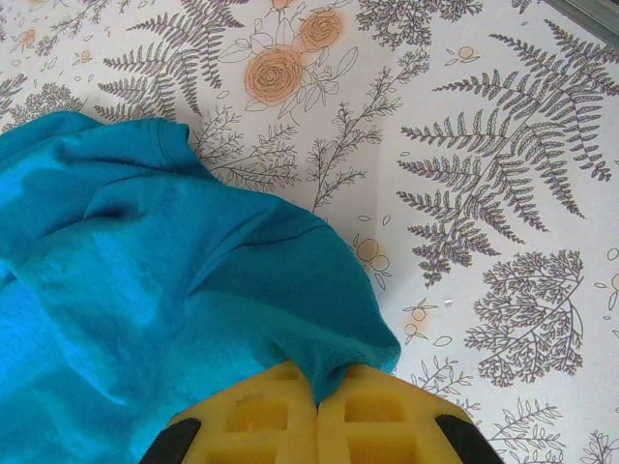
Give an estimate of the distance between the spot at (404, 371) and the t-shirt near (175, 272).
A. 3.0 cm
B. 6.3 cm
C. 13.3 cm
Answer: C
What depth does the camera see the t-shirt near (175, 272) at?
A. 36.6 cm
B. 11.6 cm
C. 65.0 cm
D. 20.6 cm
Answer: D
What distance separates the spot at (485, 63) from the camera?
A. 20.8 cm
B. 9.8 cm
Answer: A
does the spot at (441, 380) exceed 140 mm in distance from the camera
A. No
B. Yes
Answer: B
